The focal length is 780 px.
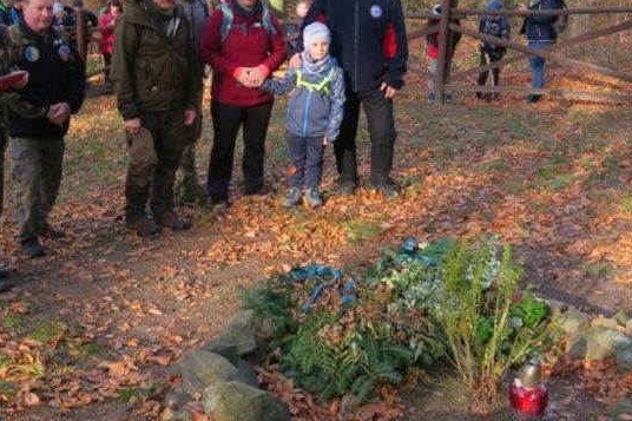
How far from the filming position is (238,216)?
5989 millimetres

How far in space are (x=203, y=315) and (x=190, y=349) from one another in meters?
0.44

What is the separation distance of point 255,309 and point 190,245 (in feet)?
4.98

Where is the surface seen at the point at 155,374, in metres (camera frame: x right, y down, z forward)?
(-0.79, 0.79, 3.85)

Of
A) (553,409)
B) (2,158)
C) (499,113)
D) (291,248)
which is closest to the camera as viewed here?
(553,409)

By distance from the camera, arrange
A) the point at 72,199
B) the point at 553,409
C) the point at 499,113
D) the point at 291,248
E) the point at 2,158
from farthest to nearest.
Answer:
the point at 499,113 > the point at 72,199 > the point at 291,248 > the point at 2,158 > the point at 553,409

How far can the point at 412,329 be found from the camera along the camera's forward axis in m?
3.85

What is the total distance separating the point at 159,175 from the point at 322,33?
1568 mm

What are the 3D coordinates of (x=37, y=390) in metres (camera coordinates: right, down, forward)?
(-1.30, 0.83, 3.61)

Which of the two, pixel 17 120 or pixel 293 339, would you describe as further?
pixel 17 120

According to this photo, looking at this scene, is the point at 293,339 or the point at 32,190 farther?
the point at 32,190

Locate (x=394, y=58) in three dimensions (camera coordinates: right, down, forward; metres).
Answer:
(0.57, -1.12, 5.73)

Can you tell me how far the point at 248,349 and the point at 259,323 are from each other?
0.72 feet

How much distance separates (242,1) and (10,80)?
1.91m

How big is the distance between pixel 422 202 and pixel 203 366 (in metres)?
3.07

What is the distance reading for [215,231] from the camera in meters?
5.74

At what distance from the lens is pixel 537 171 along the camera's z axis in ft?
23.7

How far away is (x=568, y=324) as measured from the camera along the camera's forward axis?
13.2 ft

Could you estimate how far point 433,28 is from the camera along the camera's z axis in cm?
1136

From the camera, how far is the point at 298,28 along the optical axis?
11.4 m

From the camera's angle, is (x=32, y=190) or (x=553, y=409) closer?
(x=553, y=409)

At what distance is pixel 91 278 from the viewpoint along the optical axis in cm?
499

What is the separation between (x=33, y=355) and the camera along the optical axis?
3.86 m
